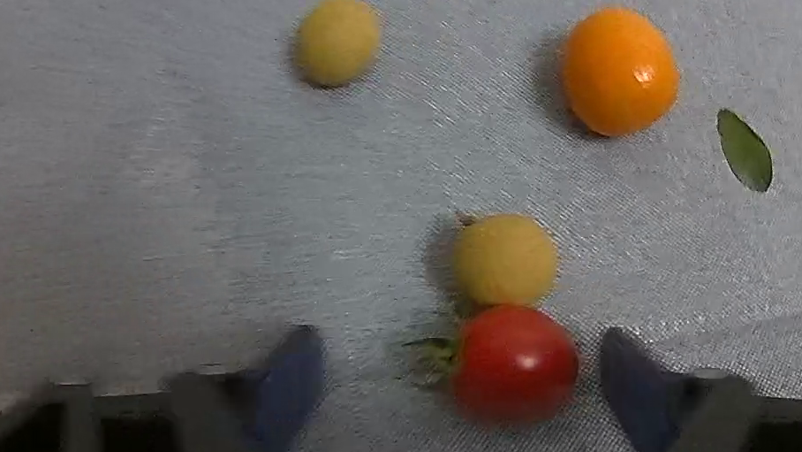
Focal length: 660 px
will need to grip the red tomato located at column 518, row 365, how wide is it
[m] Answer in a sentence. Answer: The red tomato located at column 518, row 365 has a width of 0.029 metres.
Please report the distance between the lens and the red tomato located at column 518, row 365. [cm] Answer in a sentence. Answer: The distance between the lens and the red tomato located at column 518, row 365 is 14.7 centimetres.
